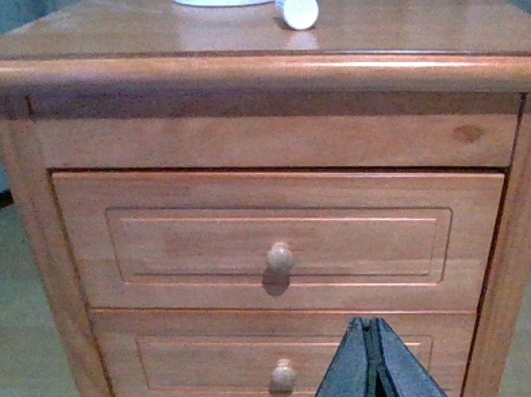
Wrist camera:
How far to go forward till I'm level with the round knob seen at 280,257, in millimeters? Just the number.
314
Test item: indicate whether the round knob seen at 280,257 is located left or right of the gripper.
left
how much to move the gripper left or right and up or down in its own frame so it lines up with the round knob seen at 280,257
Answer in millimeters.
44 left, then 196 down
